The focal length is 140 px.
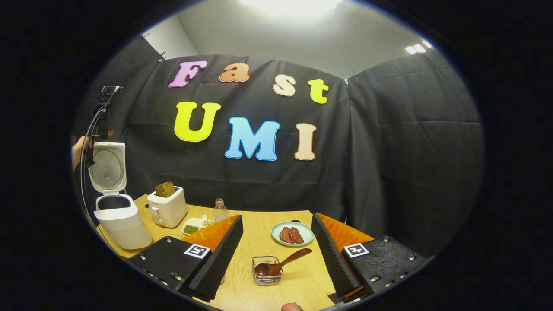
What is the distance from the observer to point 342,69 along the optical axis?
1.231 meters

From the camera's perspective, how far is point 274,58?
914 millimetres

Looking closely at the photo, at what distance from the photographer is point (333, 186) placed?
3.135ft

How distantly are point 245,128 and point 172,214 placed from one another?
70.9 cm

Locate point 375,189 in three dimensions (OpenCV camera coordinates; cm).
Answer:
(63.8, 23.1, 71.7)

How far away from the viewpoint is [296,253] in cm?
24.3

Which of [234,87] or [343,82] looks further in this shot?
[343,82]

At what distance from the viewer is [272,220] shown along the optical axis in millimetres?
669

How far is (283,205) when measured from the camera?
35.75 inches

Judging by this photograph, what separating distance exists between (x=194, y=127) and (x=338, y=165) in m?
1.068

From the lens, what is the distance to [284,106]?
922 millimetres

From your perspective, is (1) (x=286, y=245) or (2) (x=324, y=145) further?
(2) (x=324, y=145)

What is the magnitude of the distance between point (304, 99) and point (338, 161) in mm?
592

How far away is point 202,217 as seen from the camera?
1.856 ft

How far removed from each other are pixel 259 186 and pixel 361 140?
0.823 metres

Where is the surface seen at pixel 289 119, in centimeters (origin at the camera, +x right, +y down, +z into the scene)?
(8.0, -30.1, 92.8)

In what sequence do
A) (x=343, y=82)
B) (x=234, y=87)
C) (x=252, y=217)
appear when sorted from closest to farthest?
(x=252, y=217)
(x=234, y=87)
(x=343, y=82)

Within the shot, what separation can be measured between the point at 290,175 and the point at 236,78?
2.925ft

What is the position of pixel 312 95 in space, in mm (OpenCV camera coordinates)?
(273, -565, 972)

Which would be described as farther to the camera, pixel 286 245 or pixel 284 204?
pixel 284 204

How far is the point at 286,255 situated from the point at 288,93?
1.095 meters

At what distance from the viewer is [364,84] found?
86.8 cm

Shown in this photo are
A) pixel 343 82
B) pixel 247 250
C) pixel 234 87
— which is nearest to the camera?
pixel 247 250
